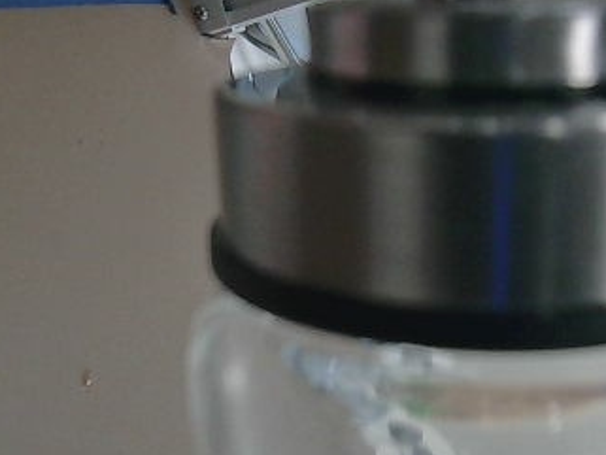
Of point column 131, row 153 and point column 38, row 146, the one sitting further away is point column 131, row 153.
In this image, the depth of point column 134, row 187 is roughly 508mm.
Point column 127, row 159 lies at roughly 509mm from the camera.
